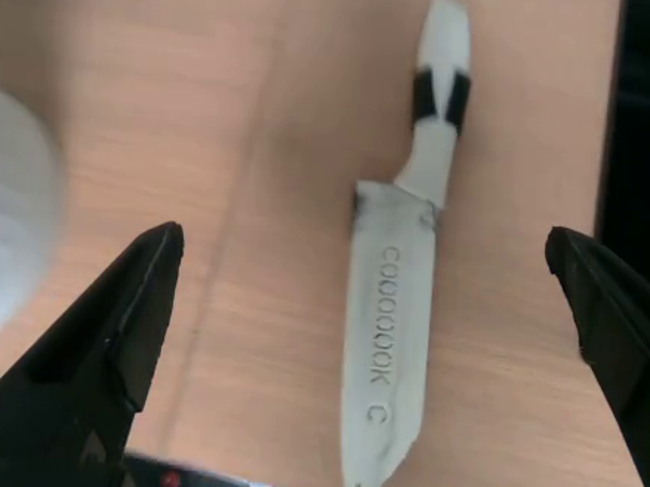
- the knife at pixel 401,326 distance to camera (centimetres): 26
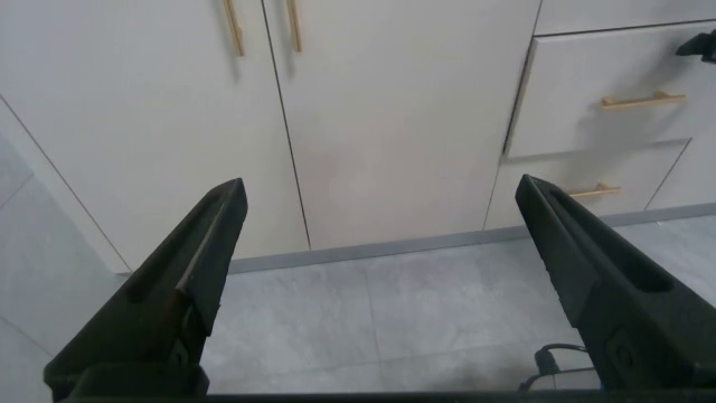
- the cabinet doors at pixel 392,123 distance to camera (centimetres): 65
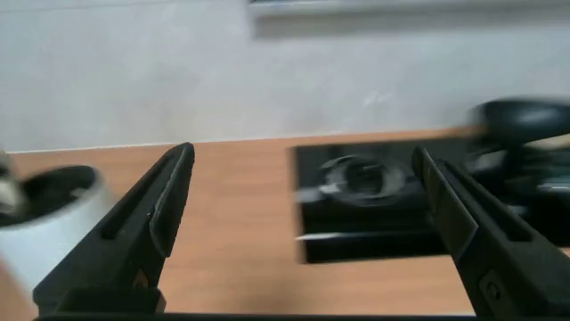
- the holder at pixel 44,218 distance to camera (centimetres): 35
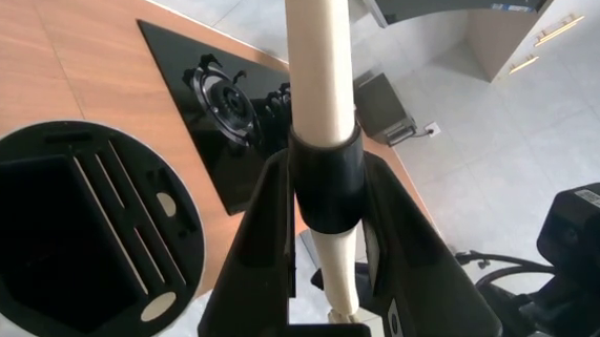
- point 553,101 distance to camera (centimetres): 184
